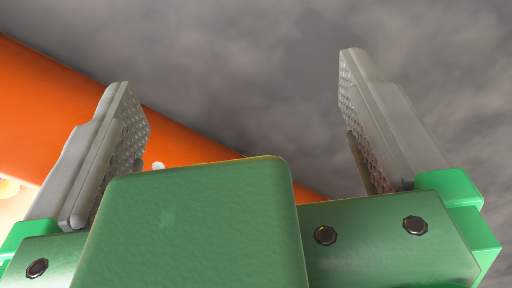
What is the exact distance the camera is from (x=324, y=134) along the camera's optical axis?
9.97 inches

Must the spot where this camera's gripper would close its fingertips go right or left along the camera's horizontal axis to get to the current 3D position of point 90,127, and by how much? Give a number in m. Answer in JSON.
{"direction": "left", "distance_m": 0.052}

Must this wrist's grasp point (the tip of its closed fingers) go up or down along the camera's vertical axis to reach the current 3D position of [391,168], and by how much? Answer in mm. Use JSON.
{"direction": "down", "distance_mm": 31}

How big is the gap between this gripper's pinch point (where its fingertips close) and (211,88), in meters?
0.071

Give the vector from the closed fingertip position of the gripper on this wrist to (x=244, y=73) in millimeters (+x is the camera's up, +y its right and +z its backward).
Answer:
(21, 1, -60)

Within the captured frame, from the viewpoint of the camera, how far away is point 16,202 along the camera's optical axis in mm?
285

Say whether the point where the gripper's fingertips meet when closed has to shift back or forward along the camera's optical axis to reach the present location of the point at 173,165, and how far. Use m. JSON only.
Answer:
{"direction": "forward", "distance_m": 0.050}

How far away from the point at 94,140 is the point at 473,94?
23.8cm

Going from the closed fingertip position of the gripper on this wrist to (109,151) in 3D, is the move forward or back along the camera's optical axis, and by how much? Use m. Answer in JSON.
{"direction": "back", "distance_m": 0.039}

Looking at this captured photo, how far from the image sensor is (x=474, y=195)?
0.263 feet

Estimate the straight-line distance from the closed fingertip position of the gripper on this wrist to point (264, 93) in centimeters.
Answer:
7.3

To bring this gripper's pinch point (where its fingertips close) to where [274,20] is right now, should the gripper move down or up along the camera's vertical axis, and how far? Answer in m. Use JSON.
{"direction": "up", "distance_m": 0.047}

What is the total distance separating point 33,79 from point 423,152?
0.627 ft

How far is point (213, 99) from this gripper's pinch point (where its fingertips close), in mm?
76

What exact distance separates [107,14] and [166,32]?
0.032 m

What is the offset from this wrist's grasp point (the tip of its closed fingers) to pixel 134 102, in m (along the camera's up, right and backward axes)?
(-0.006, -0.046, 0.005)

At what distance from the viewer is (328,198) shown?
0.304 m

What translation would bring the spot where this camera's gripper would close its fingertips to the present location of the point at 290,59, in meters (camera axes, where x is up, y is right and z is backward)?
(0.028, 0.030, -0.055)

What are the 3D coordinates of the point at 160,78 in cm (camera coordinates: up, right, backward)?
(4.2, -6.1, -21.7)

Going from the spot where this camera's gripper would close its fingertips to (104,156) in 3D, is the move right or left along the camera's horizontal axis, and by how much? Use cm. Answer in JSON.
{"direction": "left", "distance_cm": 4.3}
